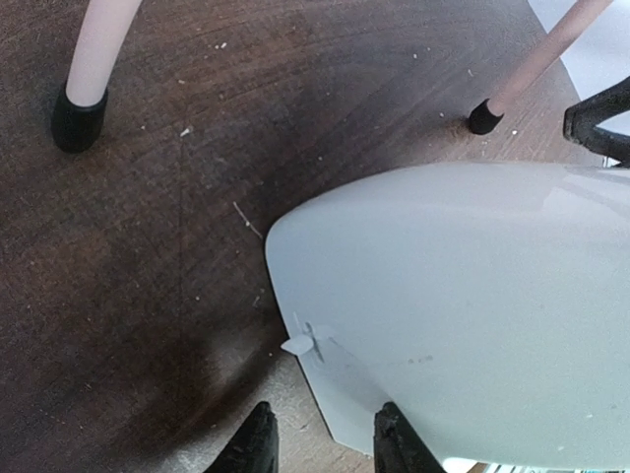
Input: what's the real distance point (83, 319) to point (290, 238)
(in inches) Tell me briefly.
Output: approx 3.2 in
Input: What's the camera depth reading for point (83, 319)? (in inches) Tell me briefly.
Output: About 3.7 in.
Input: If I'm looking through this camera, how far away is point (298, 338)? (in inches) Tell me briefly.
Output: Roughly 4.7 in.
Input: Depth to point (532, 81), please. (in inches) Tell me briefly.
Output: Looks like 6.0 in.
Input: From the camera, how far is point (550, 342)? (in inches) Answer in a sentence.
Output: That's 2.3 in.
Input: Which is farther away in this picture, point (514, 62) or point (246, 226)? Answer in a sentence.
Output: I think point (514, 62).
